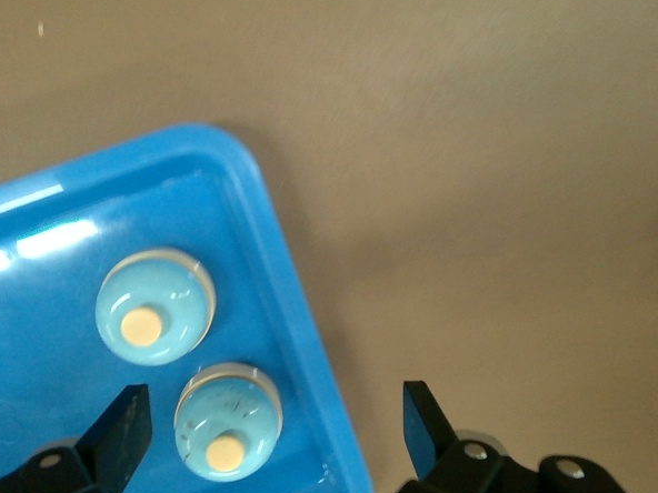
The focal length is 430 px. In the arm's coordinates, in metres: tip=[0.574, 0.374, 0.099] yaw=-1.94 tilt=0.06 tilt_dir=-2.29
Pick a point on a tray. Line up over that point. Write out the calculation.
Tray: at (33, 242)
Spot straight below the gripper: (275, 321)
Offset right in the picture: about -0.138 m
Offset up in the picture: about 0.045 m
Picture right, in the arm's axes = (cos(yaw), sin(yaw)) = (cos(-1.94), sin(-1.94)) = (-0.361, -0.933)
Picture up, in the arm's axes = (-sin(yaw), cos(yaw)) = (0.933, -0.361)
Move = offset right * picture right + offset up * picture up = -0.138 * (-0.361, -0.933) + 0.045 * (0.933, -0.361) = (0.092, 0.113) m
Goal = tip + move = (0.574, 0.374) + (0.092, 0.113) = (0.666, 0.487) m
Length of the move = sqrt(0.092^2 + 0.113^2) = 0.146 m
Lined up before the move (within 0.02 m)? 0.146 >= 0.02, so no
